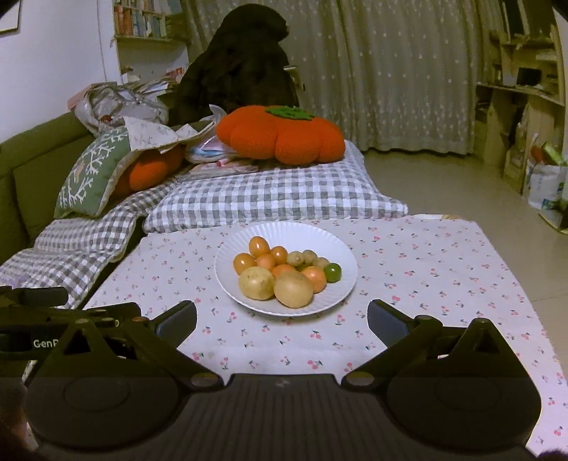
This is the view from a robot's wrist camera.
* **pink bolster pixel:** No pink bolster in view.
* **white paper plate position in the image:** x=320, y=234
